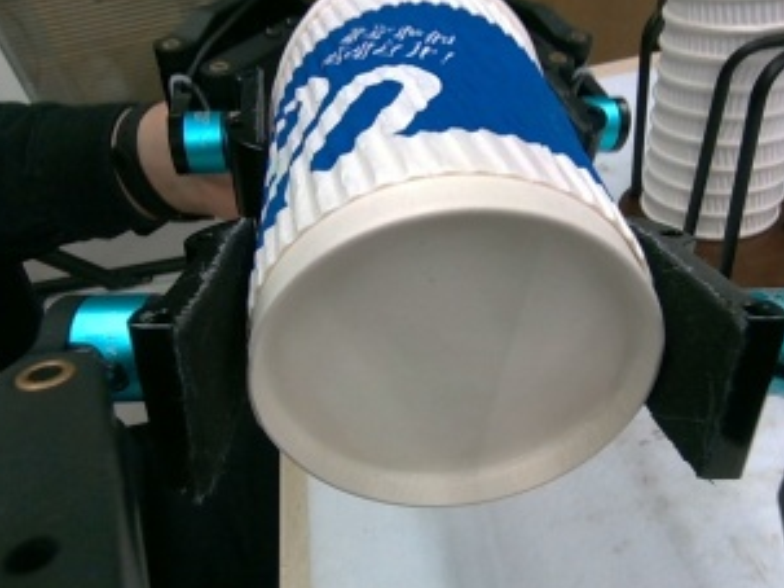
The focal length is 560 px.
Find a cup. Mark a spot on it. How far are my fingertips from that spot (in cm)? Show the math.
Where the fingertips would meet: at (433, 319), depth ≈ 11.2 cm
Cup: at (454, 345), depth ≈ 7.8 cm
Forward = object depth - fingertip depth = 7.8 - 11.2 = -3.4 cm
Right of the fingertips ≈ 0.0 cm
Down from the fingertips ≈ 0.2 cm
Distance = √(forward² + right² + down²) = √((-3.4)² + 0.0² + 0.2²) = 3.4 cm
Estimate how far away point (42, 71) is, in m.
2.165
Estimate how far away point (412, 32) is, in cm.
9.4
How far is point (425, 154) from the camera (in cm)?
7.1
